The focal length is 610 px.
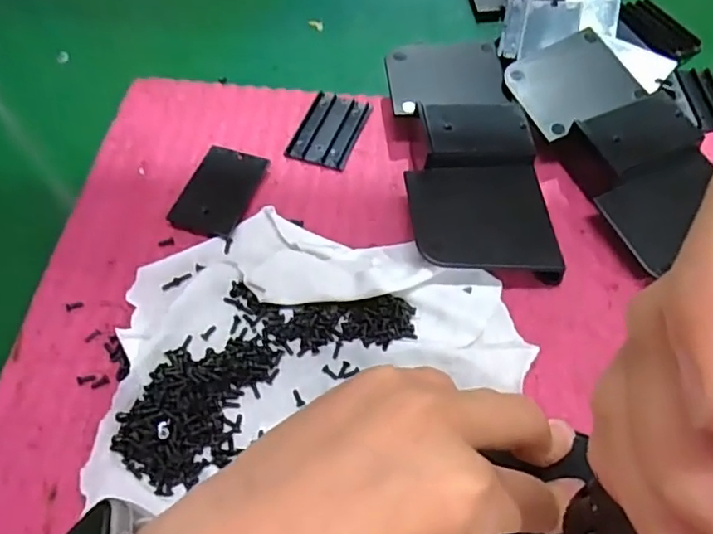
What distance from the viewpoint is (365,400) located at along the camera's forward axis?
0.603 ft

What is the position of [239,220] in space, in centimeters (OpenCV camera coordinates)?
(-6.2, -2.4, 32.4)

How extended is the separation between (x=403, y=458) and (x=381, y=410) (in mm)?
16

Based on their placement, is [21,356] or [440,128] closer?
[21,356]

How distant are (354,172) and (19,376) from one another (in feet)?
0.639

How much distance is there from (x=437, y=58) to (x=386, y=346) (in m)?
0.186

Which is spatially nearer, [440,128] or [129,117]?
[440,128]

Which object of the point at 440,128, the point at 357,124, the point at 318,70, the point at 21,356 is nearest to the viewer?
the point at 21,356

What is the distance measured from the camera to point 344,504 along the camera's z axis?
169 millimetres

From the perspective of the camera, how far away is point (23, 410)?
0.275 meters

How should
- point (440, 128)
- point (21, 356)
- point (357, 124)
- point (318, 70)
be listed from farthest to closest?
point (318, 70), point (357, 124), point (440, 128), point (21, 356)

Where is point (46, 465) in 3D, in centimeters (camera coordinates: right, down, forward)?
(-13.2, 8.5, 26.3)

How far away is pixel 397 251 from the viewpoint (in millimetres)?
315

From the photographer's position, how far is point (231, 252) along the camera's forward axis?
312 mm

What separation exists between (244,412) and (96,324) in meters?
0.087

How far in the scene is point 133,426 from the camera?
0.852 feet

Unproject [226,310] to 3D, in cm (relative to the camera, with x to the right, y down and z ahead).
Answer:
(-6.3, 2.1, 29.6)

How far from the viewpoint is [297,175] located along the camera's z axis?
34.2cm

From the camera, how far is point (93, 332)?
0.294 m

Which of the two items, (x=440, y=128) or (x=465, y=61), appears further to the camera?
(x=465, y=61)

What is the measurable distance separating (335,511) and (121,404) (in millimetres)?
138

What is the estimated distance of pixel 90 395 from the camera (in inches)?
11.00

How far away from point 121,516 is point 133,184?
0.666 feet
